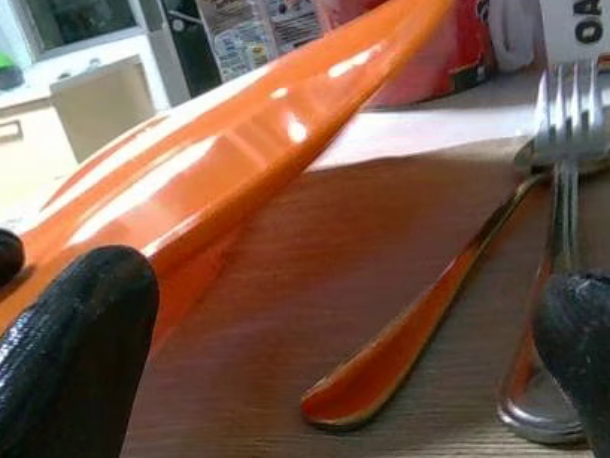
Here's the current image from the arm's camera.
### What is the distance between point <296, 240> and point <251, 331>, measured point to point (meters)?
0.059 metres

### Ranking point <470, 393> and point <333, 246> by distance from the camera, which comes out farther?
point <333, 246>

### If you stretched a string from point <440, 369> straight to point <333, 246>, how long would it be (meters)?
0.080 metres

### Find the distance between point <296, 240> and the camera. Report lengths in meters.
0.219 metres

